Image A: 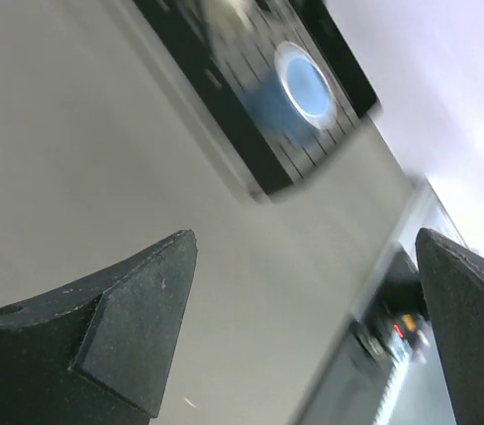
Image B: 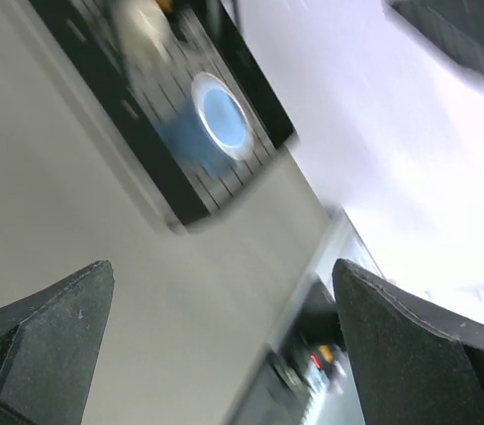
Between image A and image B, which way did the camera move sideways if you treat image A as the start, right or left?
right
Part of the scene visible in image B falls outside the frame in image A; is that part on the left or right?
right
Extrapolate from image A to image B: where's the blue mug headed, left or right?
left
